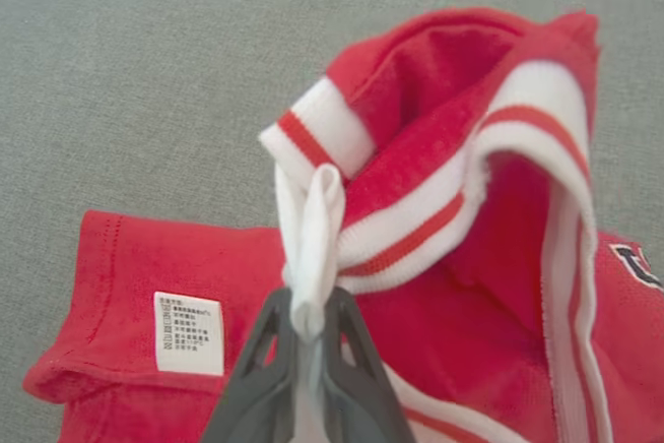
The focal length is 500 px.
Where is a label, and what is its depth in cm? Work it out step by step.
Pixel: (188, 317)
Edge pixels: (188, 297), (188, 372)
Apparent size = 372 - 297 = 75 px
Real size ~ 3.0 cm
Distance = focal length * real size / apparent size = 500 * 3.0 / 75 = 20.0 cm
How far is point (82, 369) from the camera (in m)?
0.195
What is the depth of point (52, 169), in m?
0.271
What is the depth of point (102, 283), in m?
0.225
